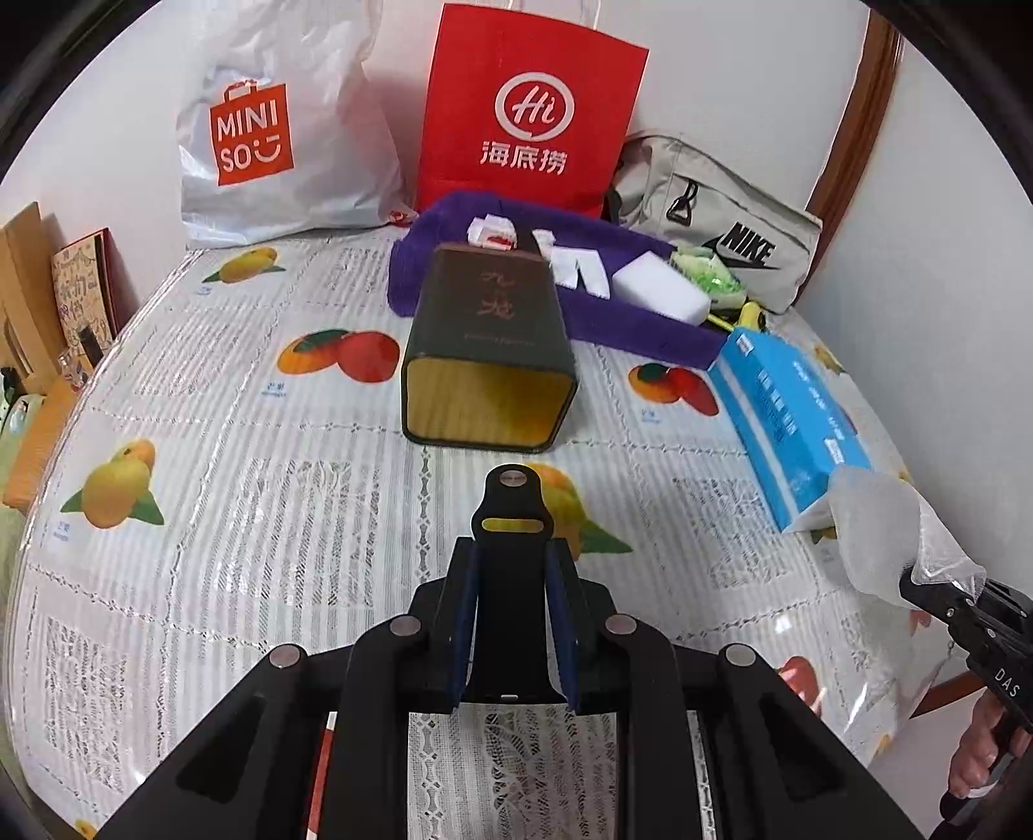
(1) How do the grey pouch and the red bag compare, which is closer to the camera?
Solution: red bag
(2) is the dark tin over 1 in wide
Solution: yes
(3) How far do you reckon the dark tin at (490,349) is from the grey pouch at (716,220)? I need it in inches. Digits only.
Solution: 16.6
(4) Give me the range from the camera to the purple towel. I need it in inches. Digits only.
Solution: 11.1
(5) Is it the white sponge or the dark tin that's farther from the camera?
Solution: white sponge
